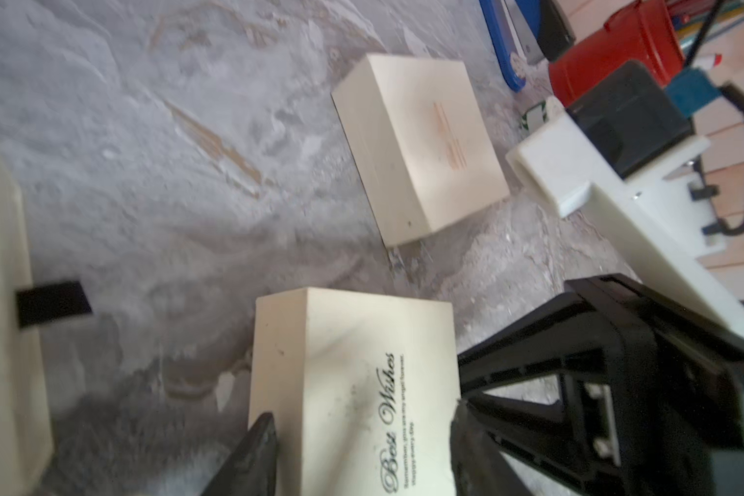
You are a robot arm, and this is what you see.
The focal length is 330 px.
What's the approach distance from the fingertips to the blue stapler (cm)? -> To be level with the blue stapler, the gripper must still advance 31.1 centimetres.
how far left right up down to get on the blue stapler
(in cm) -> To line the gripper up with the blue stapler, it should move 15.1 centimetres right and 12.7 centimetres up.
